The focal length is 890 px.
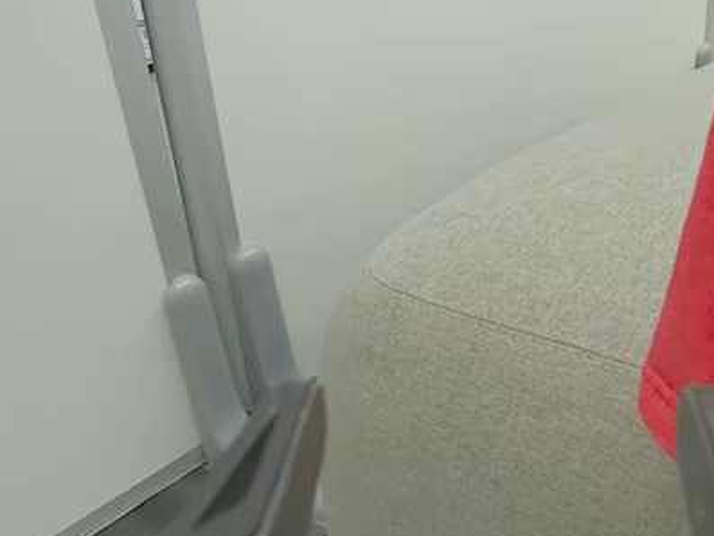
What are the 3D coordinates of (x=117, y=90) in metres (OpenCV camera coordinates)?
(-0.170, -0.126, 0.677)

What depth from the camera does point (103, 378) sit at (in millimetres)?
712

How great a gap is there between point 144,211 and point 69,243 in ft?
0.214

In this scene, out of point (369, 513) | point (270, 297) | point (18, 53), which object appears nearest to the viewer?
point (369, 513)

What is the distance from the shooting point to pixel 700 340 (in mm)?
238

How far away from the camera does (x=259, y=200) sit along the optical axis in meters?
0.789

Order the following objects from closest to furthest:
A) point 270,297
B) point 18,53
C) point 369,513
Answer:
1. point 369,513
2. point 18,53
3. point 270,297

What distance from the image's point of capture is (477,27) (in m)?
0.949

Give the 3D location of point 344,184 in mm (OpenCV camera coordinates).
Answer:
(-9, -79, 860)

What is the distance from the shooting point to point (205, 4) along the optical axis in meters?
0.712

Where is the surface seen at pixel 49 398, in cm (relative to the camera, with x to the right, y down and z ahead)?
(-22.7, 9.8, 68.0)

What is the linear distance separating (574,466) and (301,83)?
1.621 feet

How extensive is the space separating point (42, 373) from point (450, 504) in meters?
0.354

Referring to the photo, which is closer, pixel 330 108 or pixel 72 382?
pixel 72 382

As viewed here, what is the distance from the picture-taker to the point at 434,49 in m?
0.911

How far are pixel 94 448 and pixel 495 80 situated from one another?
57.6 centimetres

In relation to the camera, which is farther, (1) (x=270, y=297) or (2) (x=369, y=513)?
(1) (x=270, y=297)

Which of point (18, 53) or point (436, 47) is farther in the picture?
point (436, 47)

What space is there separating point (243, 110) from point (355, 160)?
0.466 feet

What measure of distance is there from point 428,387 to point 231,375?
0.356m

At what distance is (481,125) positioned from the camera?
0.991 m

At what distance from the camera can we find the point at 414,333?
472 millimetres

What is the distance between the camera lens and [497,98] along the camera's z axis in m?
1.005
